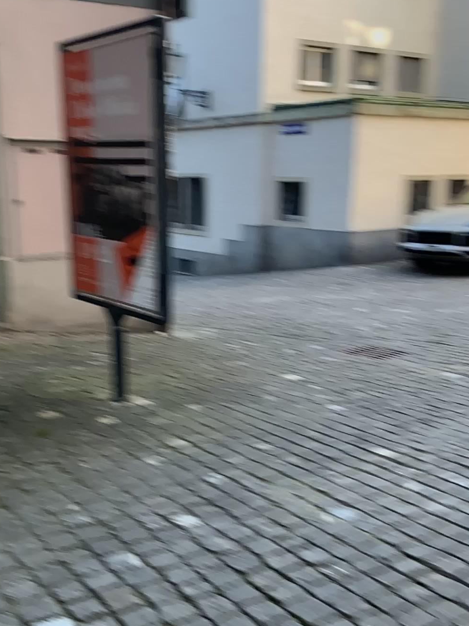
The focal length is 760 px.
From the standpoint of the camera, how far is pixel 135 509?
8.86 ft

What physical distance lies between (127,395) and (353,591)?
2.18 metres

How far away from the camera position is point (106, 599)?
211 centimetres

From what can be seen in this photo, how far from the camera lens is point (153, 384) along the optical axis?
4466 millimetres

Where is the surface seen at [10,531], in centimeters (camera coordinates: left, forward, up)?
(75, 247, -73)

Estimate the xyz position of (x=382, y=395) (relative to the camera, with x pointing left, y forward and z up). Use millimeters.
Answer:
(-865, 4503, -487)

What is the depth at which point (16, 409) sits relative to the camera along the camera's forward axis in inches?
149

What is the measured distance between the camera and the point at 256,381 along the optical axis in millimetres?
4718

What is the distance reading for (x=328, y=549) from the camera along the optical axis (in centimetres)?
251

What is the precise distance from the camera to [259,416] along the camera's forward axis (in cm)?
396

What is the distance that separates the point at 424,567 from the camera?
95.6 inches

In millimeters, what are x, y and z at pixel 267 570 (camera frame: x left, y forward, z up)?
(-103, 2341, -802)

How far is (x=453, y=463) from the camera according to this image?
3.39 m
